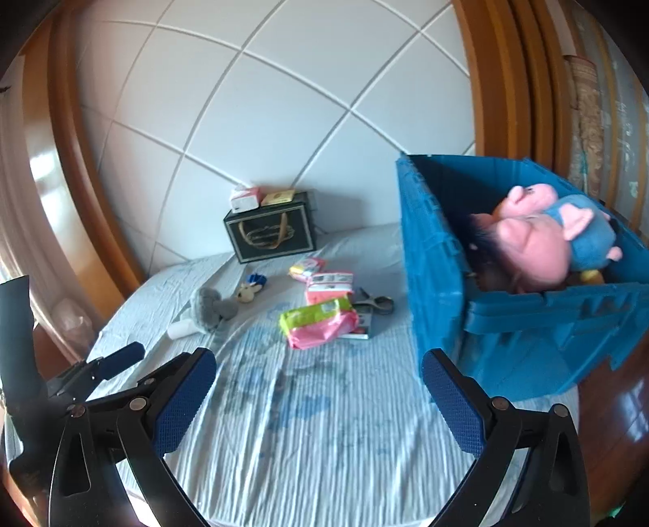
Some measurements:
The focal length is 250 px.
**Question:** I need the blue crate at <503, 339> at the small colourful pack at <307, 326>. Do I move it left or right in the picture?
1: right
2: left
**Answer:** 2

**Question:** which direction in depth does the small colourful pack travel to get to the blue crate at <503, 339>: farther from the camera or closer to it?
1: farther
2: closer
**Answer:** 2

